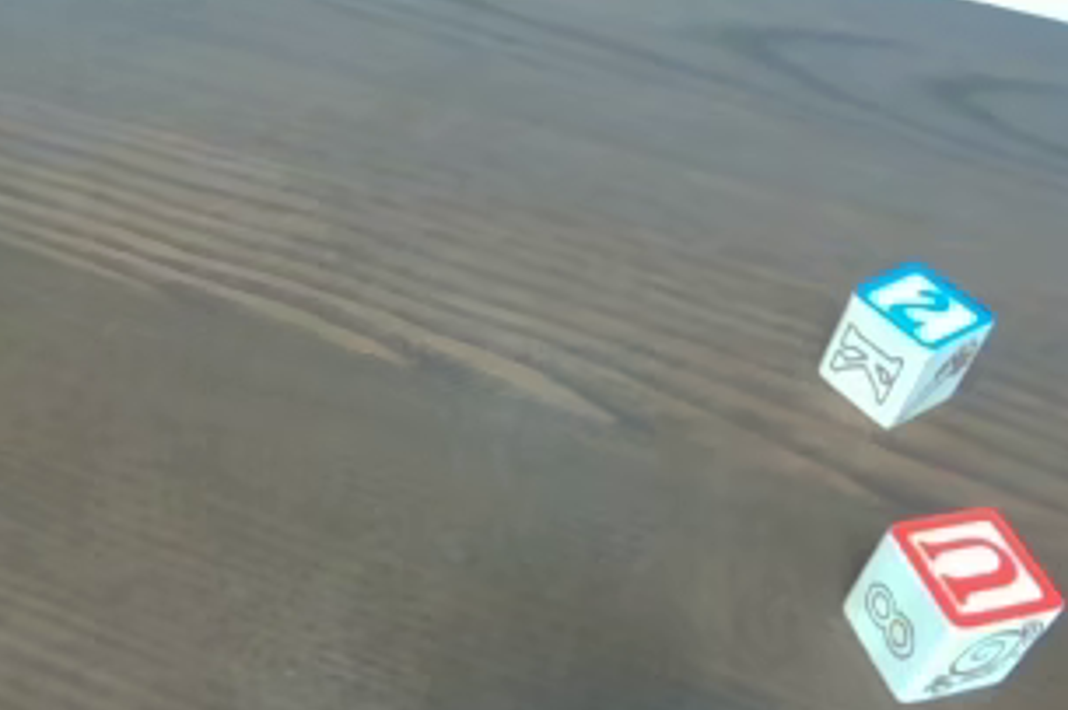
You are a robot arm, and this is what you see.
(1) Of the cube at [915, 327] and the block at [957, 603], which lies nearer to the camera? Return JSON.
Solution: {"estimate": "block"}
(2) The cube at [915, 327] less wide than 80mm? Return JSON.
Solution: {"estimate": true}
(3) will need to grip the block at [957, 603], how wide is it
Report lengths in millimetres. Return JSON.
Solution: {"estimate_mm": 42}
